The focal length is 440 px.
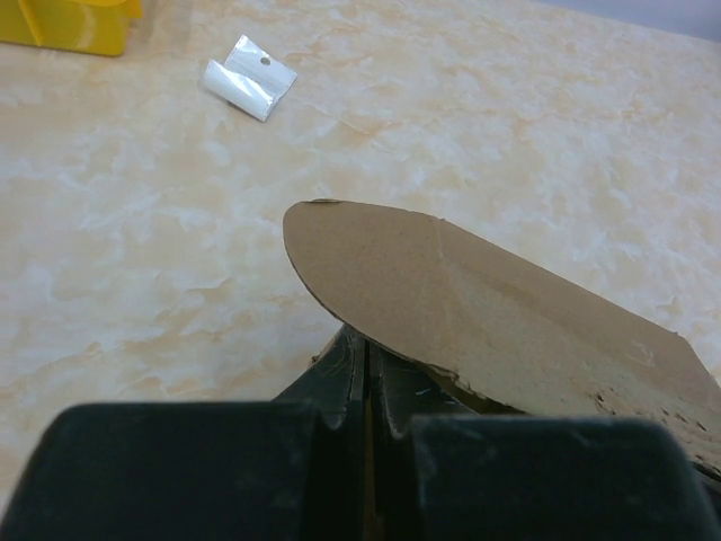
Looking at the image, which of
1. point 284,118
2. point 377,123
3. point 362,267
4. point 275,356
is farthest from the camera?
point 377,123

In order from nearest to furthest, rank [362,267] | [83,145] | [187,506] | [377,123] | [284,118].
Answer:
[187,506]
[362,267]
[83,145]
[284,118]
[377,123]

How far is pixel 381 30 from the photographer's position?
42.5cm

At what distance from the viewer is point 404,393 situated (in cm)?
8.3

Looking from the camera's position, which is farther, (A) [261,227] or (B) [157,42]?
(B) [157,42]

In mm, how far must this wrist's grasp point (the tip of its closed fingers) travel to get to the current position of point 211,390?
134

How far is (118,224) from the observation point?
0.887 ft

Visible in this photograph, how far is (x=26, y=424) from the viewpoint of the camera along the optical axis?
0.212 meters

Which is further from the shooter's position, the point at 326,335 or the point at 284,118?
the point at 284,118

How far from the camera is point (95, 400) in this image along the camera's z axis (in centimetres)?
22.4

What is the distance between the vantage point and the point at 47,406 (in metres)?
0.218

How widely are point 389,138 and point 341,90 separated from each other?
0.198 ft

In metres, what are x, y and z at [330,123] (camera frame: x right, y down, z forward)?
(-0.029, -0.119, 0.353)

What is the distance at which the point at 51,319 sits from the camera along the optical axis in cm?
23.7

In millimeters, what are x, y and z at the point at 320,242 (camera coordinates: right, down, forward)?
(-11, -7, 109)

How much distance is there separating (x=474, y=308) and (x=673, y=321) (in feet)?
1.093

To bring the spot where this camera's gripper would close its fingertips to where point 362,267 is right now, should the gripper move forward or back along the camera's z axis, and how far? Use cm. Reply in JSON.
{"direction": "back", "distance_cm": 4.7}

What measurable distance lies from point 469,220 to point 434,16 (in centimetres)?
25.7

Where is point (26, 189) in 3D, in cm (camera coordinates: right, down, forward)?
(-20.8, -5.0, 26.6)

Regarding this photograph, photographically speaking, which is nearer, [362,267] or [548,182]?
[362,267]

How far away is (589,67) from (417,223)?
1.624 feet

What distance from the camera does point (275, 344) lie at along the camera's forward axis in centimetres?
26.1

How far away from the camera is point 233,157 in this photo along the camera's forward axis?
0.315 m

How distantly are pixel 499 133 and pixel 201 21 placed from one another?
27.7 cm

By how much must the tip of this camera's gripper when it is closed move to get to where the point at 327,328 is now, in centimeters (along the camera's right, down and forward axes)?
(-2.5, 1.6, 12.4)

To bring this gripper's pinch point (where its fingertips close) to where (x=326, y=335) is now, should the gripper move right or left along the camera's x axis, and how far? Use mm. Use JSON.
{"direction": "left", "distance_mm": 26}

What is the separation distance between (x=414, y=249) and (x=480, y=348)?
0.030 meters
